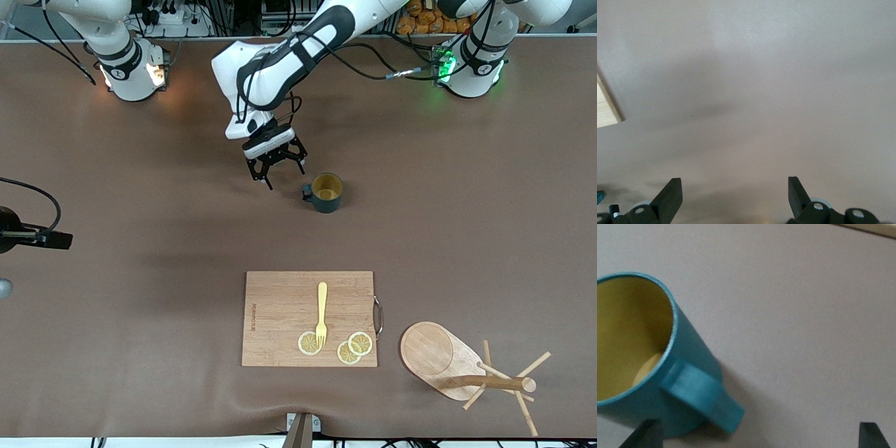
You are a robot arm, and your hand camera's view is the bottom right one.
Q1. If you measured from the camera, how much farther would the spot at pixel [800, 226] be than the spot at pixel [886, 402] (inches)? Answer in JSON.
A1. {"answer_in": 3.7}

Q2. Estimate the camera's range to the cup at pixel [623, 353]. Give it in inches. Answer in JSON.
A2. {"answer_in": 10.2}

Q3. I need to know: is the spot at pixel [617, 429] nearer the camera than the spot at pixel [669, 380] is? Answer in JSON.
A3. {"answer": false}

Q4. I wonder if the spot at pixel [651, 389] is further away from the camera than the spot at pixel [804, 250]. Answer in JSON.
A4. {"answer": false}

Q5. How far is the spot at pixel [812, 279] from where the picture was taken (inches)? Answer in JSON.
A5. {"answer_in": 11.4}

